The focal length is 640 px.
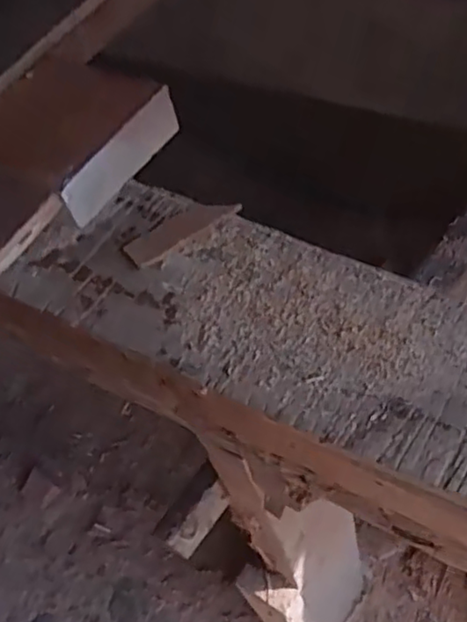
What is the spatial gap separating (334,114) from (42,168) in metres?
0.451

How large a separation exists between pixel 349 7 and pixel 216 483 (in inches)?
19.47

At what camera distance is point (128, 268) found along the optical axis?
46.3 centimetres

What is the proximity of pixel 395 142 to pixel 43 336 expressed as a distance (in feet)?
1.554

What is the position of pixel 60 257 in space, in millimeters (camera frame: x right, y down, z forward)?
(-119, -31, 485)

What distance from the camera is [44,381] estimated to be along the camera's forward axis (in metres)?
1.234

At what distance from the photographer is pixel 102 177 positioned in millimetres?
437

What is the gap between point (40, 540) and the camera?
109.1 cm

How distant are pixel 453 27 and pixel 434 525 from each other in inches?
19.94

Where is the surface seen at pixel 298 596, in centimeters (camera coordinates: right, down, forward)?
(7.3, 32.4, 67.4)

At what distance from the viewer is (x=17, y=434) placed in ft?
3.914

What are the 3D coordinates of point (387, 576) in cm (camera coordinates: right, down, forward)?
(23.9, 41.5, 91.7)

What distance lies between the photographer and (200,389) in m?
0.392

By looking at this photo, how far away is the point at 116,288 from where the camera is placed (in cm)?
45.5

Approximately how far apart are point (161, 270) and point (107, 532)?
2.432 feet

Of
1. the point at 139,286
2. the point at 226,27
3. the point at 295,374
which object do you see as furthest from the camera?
the point at 226,27

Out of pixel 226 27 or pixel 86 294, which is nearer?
pixel 86 294

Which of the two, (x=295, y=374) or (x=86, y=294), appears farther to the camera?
(x=86, y=294)

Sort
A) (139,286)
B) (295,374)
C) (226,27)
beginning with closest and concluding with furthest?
(295,374) → (139,286) → (226,27)

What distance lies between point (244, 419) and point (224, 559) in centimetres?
67.6

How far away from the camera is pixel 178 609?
0.952 meters

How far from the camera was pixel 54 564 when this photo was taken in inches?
41.90
